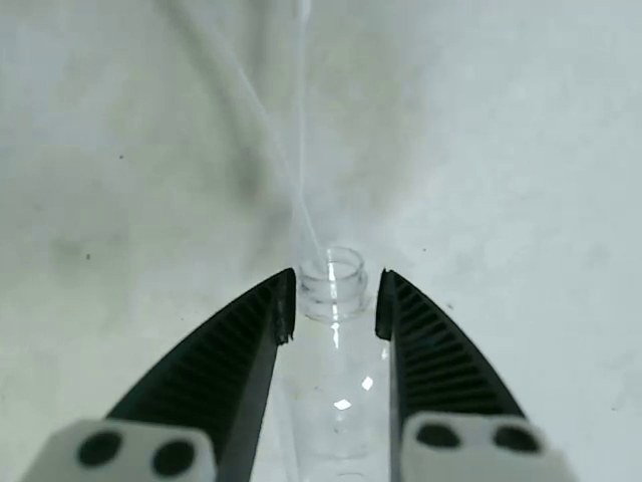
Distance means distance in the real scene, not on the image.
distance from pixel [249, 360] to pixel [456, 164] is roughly 3 inches
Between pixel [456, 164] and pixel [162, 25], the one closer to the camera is pixel [162, 25].
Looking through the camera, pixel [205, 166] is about 5 inches away.
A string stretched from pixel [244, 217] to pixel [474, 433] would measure 4 inches.
